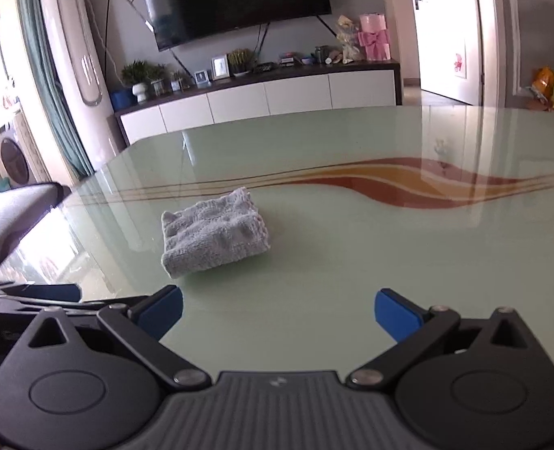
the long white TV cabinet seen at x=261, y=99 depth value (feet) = 5.7
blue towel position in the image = not in this picture
